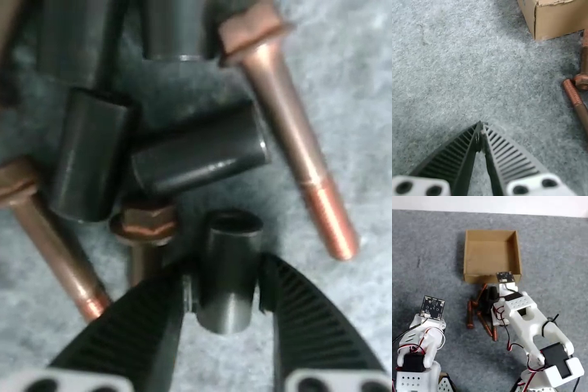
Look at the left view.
A gripper closing on the black sleeve located at column 230, row 241 needs an opening of about 0.021 meters.
From the lens, the black sleeve located at column 230, row 241 is about 0.113 meters away.
In camera coordinates, the bolt located at column 290, row 155 has a depth of 0.115 meters.
The longest side of the black sleeve located at column 230, row 241 is approximately 0.042 meters.
